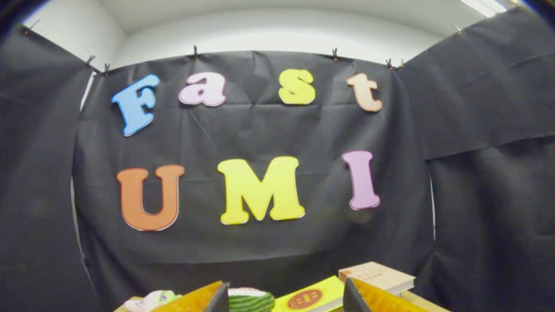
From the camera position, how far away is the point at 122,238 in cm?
79.1

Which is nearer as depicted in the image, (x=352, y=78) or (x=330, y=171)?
(x=330, y=171)

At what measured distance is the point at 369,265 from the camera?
2.474ft

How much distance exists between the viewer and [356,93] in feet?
3.83

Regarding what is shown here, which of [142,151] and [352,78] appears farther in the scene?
[352,78]

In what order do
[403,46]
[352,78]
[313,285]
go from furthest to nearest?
[403,46] → [352,78] → [313,285]

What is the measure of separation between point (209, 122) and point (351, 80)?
82.0 cm

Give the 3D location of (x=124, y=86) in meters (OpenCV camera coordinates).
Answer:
(-0.896, -0.524, 1.060)

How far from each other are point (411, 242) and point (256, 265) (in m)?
0.77

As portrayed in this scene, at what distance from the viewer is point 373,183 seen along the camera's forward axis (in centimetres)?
100.9

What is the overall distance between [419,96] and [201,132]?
1227 mm

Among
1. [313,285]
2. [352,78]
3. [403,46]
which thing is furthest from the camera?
[403,46]

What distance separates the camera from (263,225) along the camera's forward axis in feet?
2.95

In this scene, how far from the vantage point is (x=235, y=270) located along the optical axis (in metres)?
0.81

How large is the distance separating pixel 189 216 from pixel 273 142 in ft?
1.73

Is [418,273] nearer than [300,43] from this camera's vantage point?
Yes

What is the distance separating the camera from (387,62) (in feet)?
4.27

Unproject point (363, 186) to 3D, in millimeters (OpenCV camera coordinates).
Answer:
(398, 153, 992)

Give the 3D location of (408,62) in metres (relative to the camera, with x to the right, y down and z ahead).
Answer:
(0.830, -0.755, 1.177)

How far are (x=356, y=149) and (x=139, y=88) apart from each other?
4.074ft

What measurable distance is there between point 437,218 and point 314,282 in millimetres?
757

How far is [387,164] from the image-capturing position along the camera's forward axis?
3.464 feet

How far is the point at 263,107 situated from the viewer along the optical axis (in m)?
1.09
